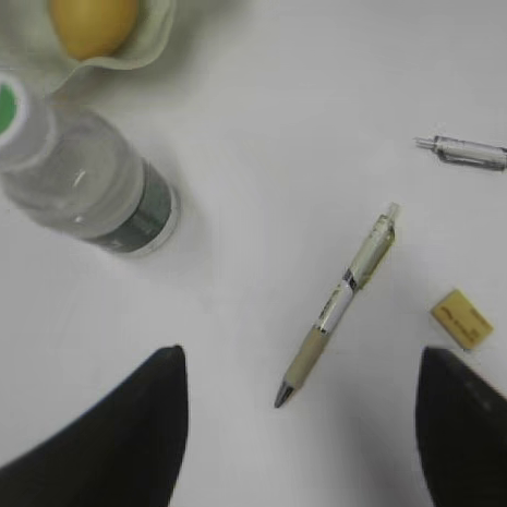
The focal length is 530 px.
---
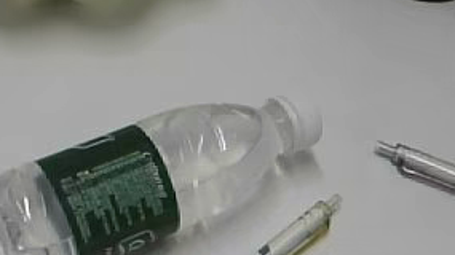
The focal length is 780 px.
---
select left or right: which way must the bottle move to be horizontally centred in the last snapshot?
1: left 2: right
2
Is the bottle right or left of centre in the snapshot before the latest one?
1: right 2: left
2
